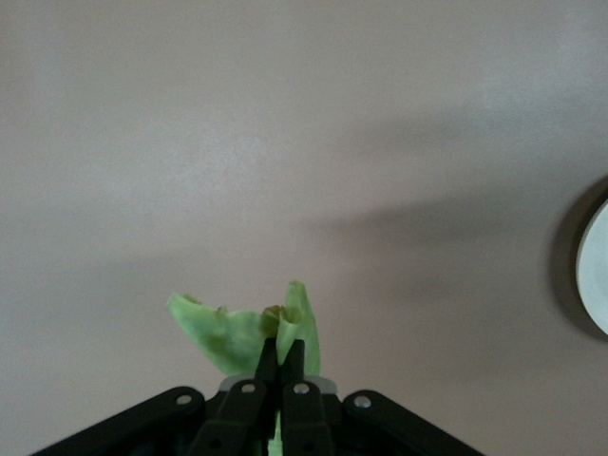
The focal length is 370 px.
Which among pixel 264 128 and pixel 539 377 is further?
pixel 539 377

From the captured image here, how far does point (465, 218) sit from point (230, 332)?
0.960ft

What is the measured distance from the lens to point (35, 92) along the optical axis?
368 millimetres

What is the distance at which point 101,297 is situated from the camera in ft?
1.355

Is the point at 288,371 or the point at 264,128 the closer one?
the point at 288,371

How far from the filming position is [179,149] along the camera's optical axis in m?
0.373

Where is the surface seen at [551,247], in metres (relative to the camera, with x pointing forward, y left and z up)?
(0.376, -0.252, -0.016)

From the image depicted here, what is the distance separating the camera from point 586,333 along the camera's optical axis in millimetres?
394

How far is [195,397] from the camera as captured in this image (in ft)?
0.364

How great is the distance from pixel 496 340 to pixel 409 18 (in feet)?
1.121

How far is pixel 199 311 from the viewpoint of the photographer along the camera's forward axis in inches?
6.51

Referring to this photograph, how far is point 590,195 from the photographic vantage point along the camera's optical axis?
363 millimetres

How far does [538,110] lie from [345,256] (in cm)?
23.3

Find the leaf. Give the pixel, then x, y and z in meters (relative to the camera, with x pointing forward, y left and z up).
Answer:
(249, 330), at (0.162, 0.025, -0.043)

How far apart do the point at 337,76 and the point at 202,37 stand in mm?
134

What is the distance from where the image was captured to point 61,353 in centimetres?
43.1

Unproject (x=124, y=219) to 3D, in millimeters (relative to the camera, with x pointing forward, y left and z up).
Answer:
(392, 195, 13)

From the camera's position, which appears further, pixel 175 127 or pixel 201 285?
pixel 201 285
